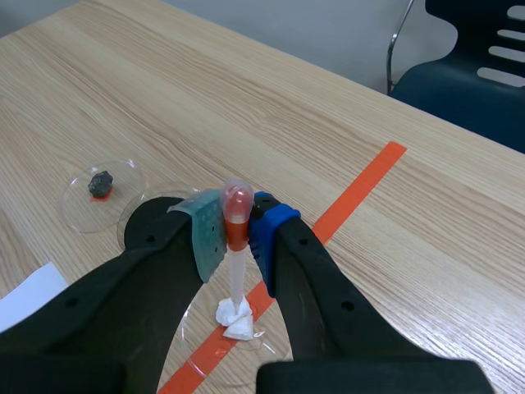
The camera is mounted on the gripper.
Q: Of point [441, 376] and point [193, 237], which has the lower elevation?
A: Point [193, 237].
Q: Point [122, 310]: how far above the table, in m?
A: 0.202 meters.
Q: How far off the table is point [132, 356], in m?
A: 0.193 meters.
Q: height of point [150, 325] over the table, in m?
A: 0.189 meters.
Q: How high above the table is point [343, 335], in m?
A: 0.205 meters.
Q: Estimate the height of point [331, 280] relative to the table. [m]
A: 0.196 meters.
